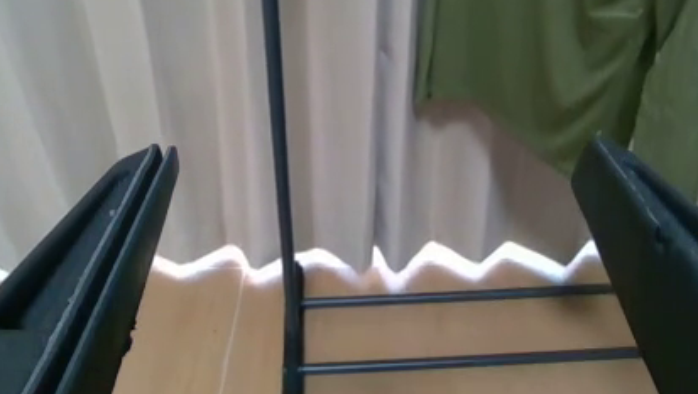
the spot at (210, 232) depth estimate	120.3cm
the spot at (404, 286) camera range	118.6cm
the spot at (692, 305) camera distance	12.9cm
